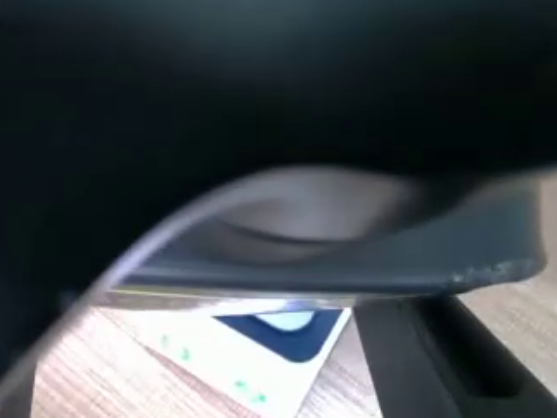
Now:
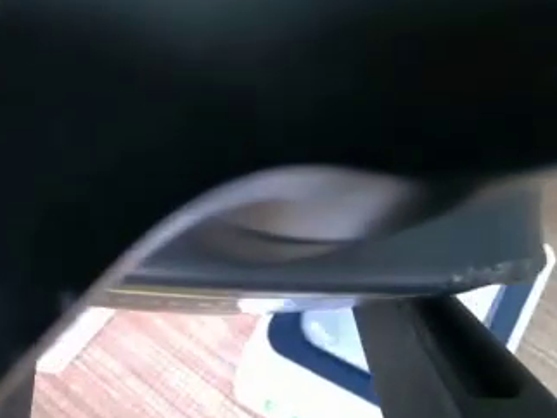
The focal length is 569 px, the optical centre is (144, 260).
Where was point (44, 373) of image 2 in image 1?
out of view
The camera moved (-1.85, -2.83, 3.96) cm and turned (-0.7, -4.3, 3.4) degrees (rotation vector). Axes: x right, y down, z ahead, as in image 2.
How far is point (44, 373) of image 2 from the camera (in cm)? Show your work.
In image 1: out of view, so can't triangulate
Depth ≈ 29.7 cm
